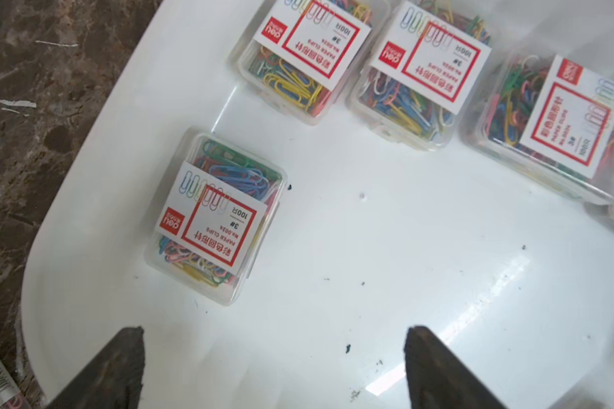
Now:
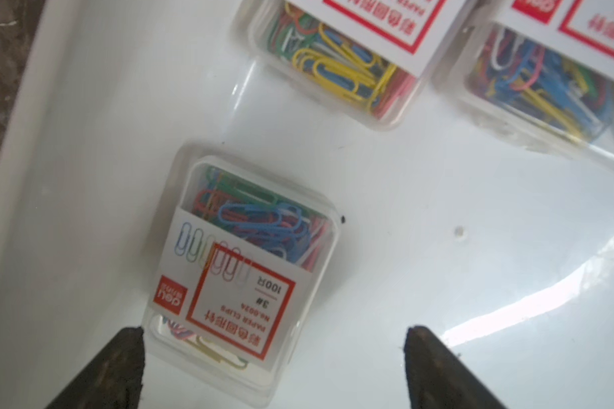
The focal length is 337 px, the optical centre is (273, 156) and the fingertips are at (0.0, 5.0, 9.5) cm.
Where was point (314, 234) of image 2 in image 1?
[270, 189]
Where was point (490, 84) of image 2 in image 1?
[374, 101]
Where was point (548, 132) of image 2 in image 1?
[405, 129]
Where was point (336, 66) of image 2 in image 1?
[288, 85]
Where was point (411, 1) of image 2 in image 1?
[328, 51]
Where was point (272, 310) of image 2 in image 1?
[240, 230]
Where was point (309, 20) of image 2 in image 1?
[274, 57]
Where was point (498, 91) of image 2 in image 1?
[377, 104]
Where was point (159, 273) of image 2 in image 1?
[166, 206]
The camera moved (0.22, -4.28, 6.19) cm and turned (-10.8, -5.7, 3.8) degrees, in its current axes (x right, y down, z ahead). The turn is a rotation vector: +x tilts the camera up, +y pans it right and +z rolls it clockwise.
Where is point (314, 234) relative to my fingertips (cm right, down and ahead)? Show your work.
Match in image 1: (270, 189)
Lens distortion: small
Corrected for the turn = (270, 189) rotated by (10.8, 5.7, -3.8) degrees = (304, 124)
Shift in y = 124 − 234 = -110 px
Pixels from centre = 124 − 156 = -32 px
Depth = (focal length × move down − pixels from centre × move ahead) / shift = (337 × (-4.28) − (-32) × 6.19) / (-110) = (-1442.36 − (-198.08)) / (-110) = -1244.28 / (-110) = 11.3 cm
Right of the camera = (x − centre x) × depth / focal length = (314 − 273) × 11.3 / 337 = 1.4 cm
Down from the camera = (y − centre y) × depth / focal length = (234 − 156) × 11.3 / 337 = 2.6 cm
From the fingertips = (right, down, depth) − fingertips = (1.4, 2.6, 11.3) − (0.0, 5.0, 9.5) = (1.4, -2.4, 1.8) cm
Would the fingertips close on that exact spot? no
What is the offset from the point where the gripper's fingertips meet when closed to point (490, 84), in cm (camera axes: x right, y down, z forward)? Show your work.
Match in image 1: (374, 101)
Lens distortion: small
Corrected for the turn = (374, 101) rotated by (10.8, 5.7, -3.8) degrees = (412, 21)
Shift in x = 412 − 490 = -78 px
Pixels from centre = 412 − 273 = 139 px
Depth = (focal length × move right − pixels from centre × move ahead) / shift = (337 × 0.22 − 139 × 6.19) / (-78) = (74.14 − 860.41) / (-78) = -786.27 / (-78) = 10.1 cm
Right of the camera ≈ 6.5 cm
Down from the camera ≈ -2.0 cm
From the fingertips = (right, down, depth) − fingertips = (6.5, -2.0, 10.1) − (0.0, 5.0, 9.5) = (6.5, -7.0, 0.6) cm
Would the fingertips close on that exact spot? no
